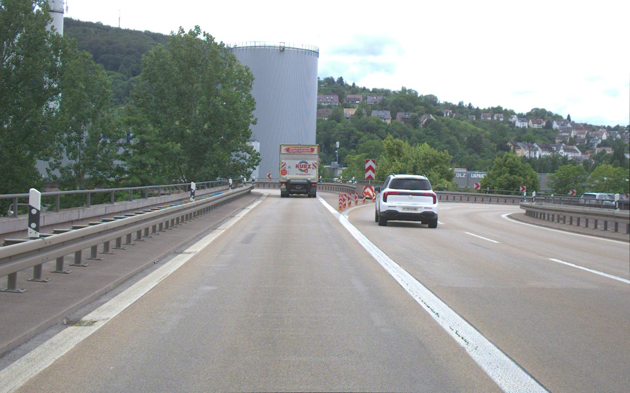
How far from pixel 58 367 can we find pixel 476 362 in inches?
135

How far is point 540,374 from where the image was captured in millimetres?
8886

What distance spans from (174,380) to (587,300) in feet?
25.1

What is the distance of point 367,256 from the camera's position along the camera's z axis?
72.4 ft

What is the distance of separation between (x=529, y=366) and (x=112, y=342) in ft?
12.3

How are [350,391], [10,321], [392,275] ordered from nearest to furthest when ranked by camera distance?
[350,391] → [10,321] → [392,275]

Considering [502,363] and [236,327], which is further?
[236,327]

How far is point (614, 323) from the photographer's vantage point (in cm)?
1223

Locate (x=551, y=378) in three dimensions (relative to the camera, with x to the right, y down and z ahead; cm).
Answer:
(186, 144, 876)

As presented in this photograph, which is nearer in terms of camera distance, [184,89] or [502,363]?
[502,363]

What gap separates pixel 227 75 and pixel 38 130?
13487 millimetres

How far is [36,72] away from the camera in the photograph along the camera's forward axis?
3146 inches

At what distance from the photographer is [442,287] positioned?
1609 cm

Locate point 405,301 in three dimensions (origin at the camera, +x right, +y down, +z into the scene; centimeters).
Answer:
(116, 137, 1414)

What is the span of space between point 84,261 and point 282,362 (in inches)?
357

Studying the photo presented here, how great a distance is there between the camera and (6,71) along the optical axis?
3114 inches

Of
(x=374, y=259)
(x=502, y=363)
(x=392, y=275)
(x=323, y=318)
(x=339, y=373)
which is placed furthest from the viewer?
(x=374, y=259)

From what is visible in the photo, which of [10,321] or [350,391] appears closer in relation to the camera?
[350,391]

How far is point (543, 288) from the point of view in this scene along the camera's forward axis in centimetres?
1617

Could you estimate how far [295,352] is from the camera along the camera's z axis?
9894 millimetres

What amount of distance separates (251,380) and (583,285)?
9.35 meters

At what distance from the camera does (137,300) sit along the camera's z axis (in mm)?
13824

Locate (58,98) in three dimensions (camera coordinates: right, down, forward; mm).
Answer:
(-17751, -6555, 78406)
